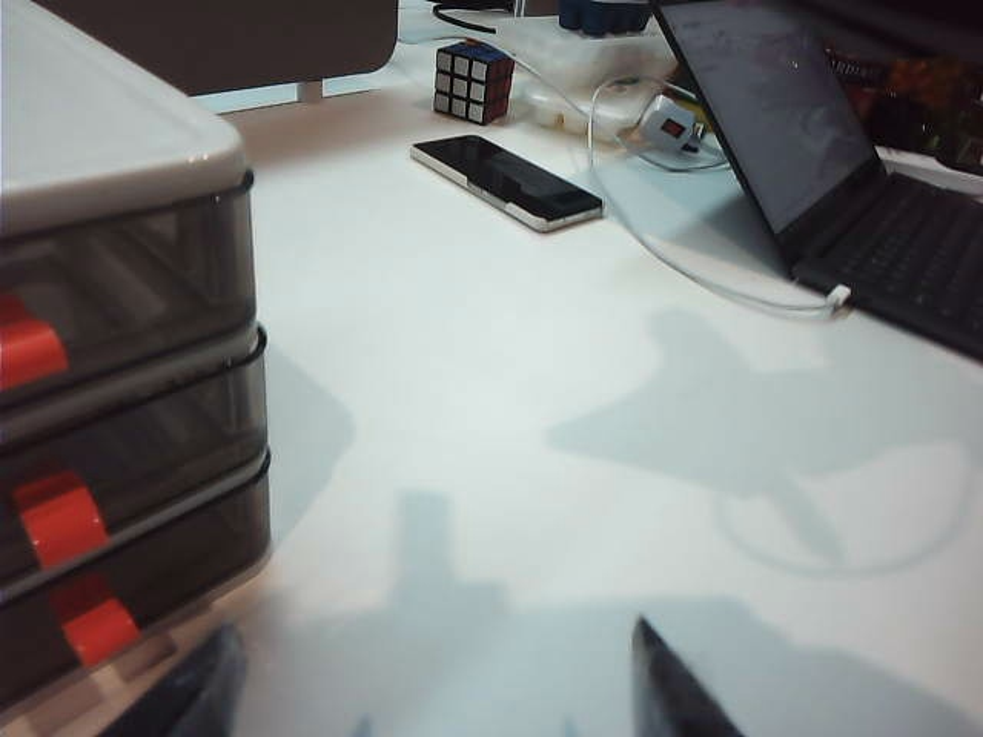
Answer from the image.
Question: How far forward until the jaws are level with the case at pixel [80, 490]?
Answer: Around 7.4 centimetres

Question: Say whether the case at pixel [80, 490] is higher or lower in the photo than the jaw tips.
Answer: Higher

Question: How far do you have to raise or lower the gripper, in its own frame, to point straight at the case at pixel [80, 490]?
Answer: 3.3 centimetres down

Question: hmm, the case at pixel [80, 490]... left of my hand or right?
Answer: Left

